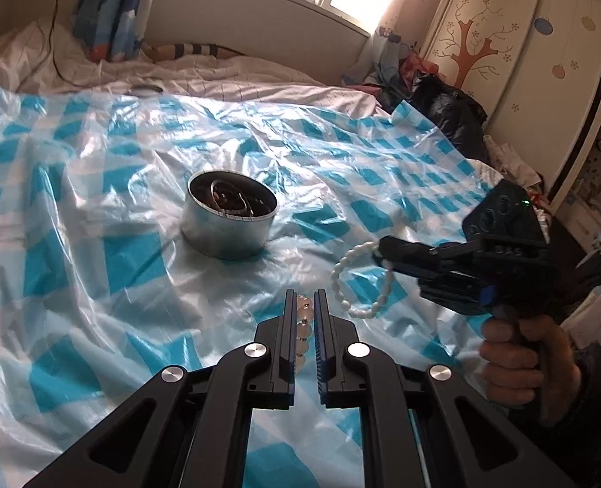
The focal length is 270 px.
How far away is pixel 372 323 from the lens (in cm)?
24.0

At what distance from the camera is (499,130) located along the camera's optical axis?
118.6 cm

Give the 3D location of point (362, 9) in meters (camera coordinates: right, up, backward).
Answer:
(0.353, 1.325, -1.056)

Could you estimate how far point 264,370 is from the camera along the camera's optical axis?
0.08 meters

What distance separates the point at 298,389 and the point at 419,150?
917 millimetres

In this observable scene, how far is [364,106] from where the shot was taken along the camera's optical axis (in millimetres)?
980

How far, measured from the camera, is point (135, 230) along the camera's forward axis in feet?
0.71

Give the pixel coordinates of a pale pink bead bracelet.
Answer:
(304, 317)

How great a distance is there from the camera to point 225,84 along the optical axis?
27.23 inches

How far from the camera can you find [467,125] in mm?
861

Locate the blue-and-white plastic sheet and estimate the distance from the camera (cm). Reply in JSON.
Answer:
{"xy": [86, 191], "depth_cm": 20.9}

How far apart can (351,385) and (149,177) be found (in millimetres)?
300

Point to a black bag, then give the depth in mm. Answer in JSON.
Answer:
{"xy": [447, 108], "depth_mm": 866}

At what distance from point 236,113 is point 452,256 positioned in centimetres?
58.4

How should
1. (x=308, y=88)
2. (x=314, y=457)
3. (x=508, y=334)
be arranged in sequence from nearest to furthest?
(x=314, y=457), (x=508, y=334), (x=308, y=88)

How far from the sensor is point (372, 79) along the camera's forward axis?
1.23 metres

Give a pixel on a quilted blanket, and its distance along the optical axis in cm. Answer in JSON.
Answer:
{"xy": [225, 74], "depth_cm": 74.8}

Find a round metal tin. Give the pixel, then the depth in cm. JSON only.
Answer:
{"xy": [230, 219], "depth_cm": 22.9}

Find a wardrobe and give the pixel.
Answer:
(521, 48)

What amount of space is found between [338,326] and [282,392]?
3.9 cm

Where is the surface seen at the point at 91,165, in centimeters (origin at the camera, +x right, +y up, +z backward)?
(-25.7, 9.3, -24.5)

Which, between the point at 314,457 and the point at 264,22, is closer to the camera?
the point at 314,457

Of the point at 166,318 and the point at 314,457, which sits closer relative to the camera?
the point at 314,457
